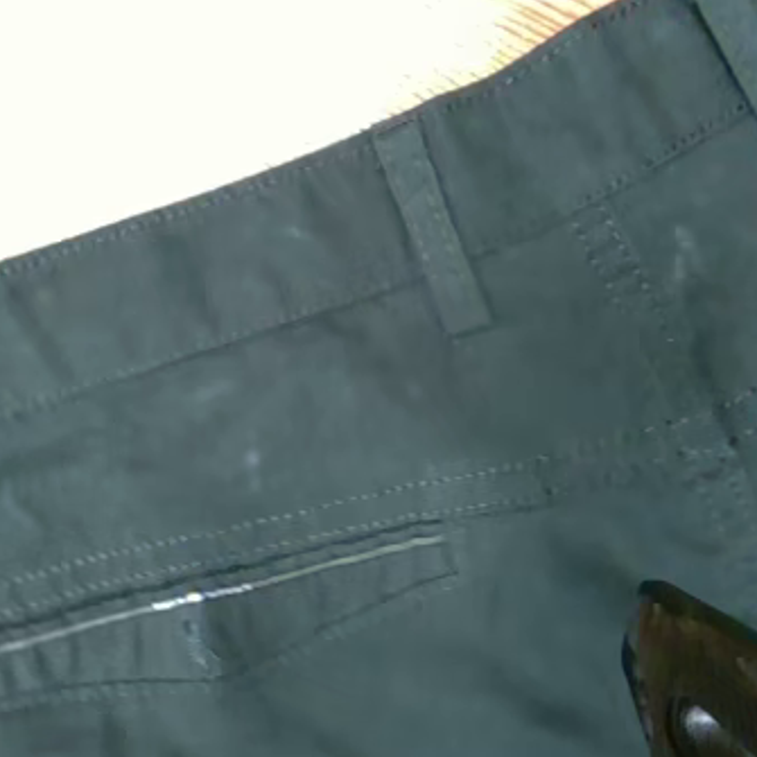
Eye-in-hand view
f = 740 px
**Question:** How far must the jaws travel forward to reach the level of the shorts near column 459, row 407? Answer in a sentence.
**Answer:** Moving straight along its axis, the tool tip reaches the level of the shorts near column 459, row 407 after 9.0 centimeters.

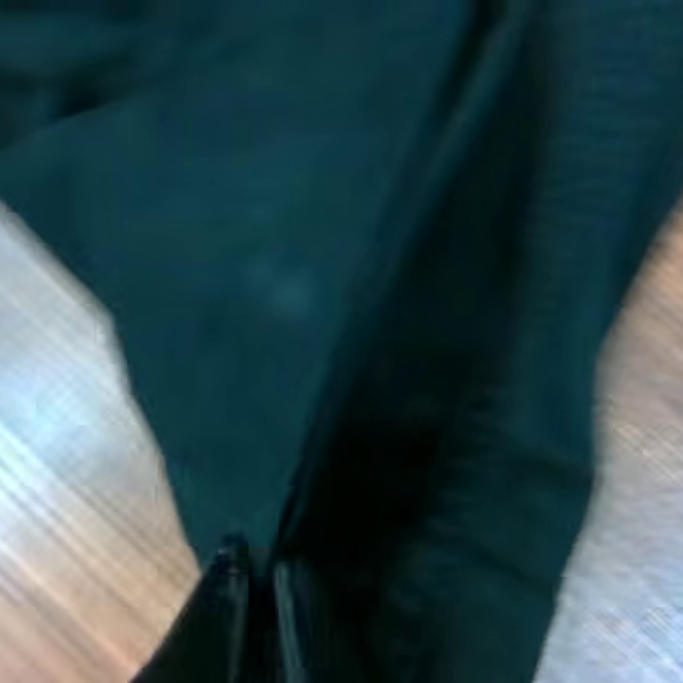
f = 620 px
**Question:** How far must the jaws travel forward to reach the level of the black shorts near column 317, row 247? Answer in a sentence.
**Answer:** Moving straight along its axis, the tool tip reaches the level of the black shorts near column 317, row 247 after 6.1 centimeters.

